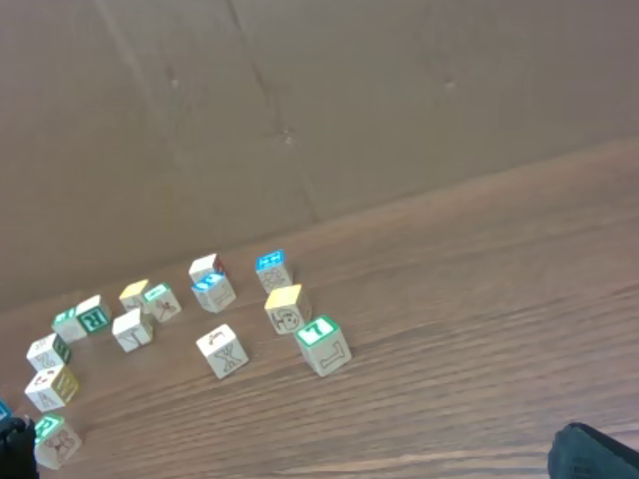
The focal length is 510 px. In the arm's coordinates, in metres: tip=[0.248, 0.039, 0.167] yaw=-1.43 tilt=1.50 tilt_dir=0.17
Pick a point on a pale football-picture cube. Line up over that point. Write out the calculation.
Pale football-picture cube: at (221, 347)
Spot straight below the gripper: below the picture
Error right in the picture ≈ -0.141 m
Error up in the picture ≈ 0.275 m
Picture right, in the arm's axes = (cos(yaw), sin(yaw)) = (cos(-1.43), sin(-1.43)) = (0.140, -0.990)
Picture up, in the arm's axes = (-sin(yaw), cos(yaw)) = (0.990, 0.140)
Move = error right × picture right + error up × picture up = -0.141 × (0.140, -0.990) + 0.275 × (0.990, 0.140) = (0.253, 0.178) m
New position = tip + move = (0.248, 0.039) + (0.253, 0.178) = (0.501, 0.217) m
Distance to move = √(0.253² + 0.178²) = 0.309 m
Already lined up (within 0.02 m)? 0.309 ≥ 0.02, so no
